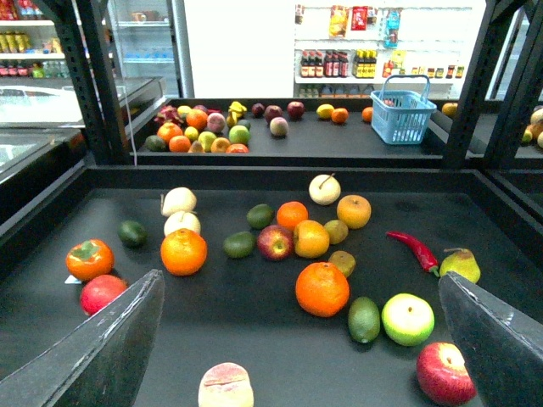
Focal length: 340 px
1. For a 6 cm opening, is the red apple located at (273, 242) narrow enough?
nope
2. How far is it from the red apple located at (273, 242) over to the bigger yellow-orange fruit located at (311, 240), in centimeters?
8.3 cm
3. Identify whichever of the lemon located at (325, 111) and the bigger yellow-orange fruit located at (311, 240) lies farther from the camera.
the lemon
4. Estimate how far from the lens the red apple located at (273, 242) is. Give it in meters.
0.730 m
